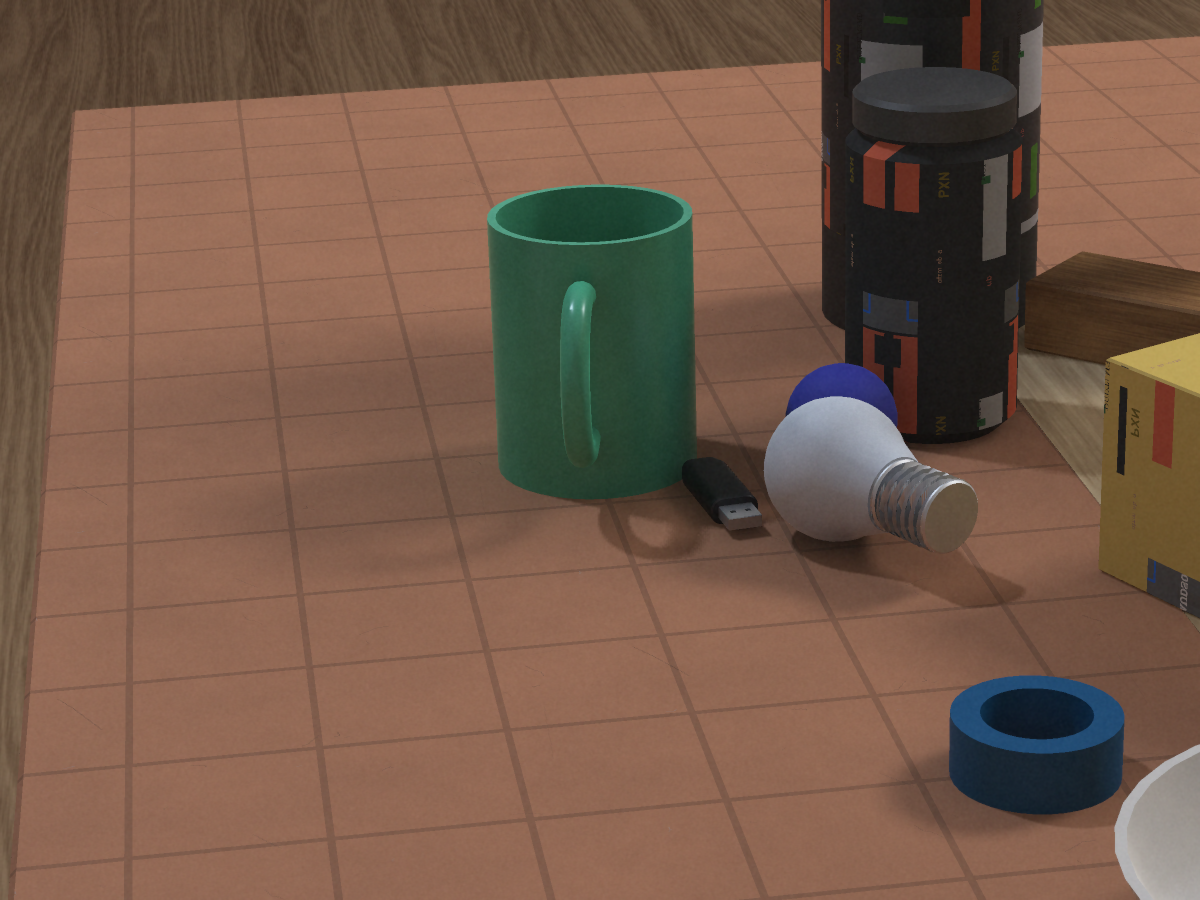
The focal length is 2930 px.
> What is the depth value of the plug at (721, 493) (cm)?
101.0cm.
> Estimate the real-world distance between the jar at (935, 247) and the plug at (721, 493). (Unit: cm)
12.0cm.
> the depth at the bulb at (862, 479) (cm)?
95.9cm.
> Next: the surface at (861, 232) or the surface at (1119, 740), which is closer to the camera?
The surface at (1119, 740).
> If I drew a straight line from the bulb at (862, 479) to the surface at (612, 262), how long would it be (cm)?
11.9cm.
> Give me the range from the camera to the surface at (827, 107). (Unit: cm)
117.2cm.
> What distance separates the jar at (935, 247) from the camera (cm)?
104.0cm.
